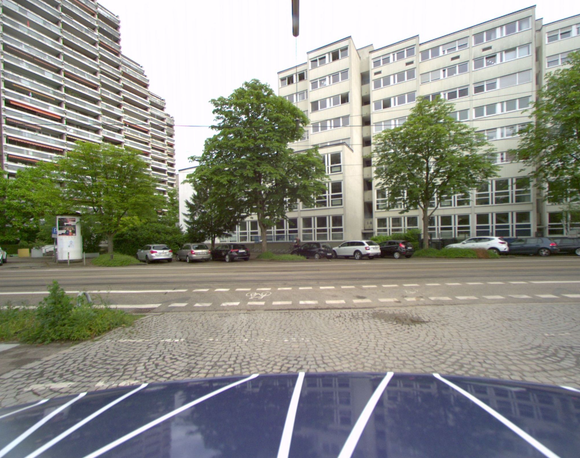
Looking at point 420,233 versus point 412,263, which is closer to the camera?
point 412,263

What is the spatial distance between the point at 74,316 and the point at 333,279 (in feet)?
27.5

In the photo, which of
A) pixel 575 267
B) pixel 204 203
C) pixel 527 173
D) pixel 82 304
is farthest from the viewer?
pixel 527 173

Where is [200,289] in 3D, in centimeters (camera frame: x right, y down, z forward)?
(-326, 222, 970)

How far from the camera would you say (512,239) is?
24.6 metres

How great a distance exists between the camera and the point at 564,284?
8.41 meters

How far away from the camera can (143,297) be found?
29.0 ft

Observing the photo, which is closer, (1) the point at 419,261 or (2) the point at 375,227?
(1) the point at 419,261

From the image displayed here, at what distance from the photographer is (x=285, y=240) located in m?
32.1

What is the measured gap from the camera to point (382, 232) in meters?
35.9

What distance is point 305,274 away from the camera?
41.8 ft

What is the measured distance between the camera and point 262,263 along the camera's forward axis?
18777 millimetres

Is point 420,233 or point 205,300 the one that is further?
point 420,233

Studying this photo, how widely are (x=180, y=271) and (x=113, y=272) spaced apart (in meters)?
4.35

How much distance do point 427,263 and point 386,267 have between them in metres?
4.09

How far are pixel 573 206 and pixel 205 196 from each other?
36.9 m

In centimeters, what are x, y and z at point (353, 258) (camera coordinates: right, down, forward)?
(506, 229, 2025)

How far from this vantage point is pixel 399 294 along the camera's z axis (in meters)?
7.81

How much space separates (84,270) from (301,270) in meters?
14.4

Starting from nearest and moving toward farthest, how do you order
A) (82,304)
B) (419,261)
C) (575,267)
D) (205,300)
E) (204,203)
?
(82,304) → (205,300) → (575,267) → (419,261) → (204,203)

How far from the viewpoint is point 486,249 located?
62.8 feet

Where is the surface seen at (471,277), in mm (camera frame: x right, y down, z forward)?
(7368, 1983, 10154)

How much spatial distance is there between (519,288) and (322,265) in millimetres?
10654
